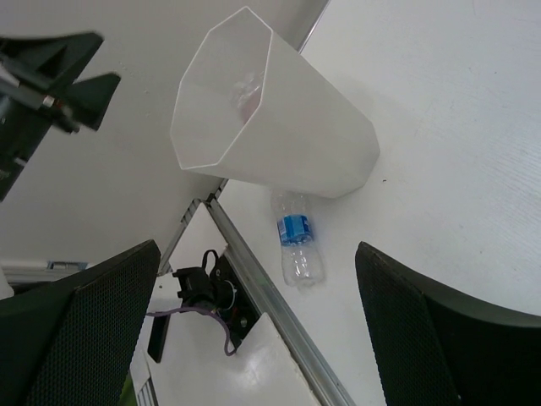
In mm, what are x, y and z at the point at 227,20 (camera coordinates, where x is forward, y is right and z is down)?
(441, -58, -251)

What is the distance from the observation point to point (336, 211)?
602 mm

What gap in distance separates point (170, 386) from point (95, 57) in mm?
815

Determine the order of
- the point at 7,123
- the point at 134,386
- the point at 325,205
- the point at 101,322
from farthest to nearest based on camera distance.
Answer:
the point at 134,386
the point at 325,205
the point at 7,123
the point at 101,322

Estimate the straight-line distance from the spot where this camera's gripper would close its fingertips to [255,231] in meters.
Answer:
0.61

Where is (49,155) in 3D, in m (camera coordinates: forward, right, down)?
(0.699, -0.472, -0.113)

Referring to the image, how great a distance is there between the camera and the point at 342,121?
475mm

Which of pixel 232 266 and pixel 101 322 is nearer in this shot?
pixel 101 322

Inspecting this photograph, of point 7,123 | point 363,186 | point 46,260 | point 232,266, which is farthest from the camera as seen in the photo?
point 46,260

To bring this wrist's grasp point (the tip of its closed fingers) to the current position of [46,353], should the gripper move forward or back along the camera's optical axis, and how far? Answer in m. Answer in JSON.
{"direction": "back", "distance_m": 0.075}

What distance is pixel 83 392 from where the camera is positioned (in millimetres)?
89

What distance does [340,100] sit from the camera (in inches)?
18.94

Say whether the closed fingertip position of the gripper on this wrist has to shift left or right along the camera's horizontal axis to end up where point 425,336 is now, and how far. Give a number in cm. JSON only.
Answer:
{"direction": "right", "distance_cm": 4.5}

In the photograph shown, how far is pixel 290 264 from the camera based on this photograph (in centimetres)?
64.4

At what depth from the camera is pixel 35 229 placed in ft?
2.57

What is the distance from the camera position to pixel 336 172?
19.96 inches

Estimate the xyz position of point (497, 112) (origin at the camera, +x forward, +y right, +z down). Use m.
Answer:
(0.441, 0.306, -0.128)

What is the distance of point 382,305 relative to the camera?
11.4cm

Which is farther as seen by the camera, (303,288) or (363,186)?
(303,288)

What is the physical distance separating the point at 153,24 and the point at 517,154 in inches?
26.21

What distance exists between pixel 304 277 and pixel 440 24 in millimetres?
480

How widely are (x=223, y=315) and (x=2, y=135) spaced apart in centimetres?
54.1

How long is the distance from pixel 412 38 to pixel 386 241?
13.65 inches

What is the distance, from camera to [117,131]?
2.436 ft

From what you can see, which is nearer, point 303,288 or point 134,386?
point 303,288

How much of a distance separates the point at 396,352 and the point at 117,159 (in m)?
0.81

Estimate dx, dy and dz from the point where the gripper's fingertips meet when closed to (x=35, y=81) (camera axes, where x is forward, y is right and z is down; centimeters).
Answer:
(16.9, -22.2, -14.0)
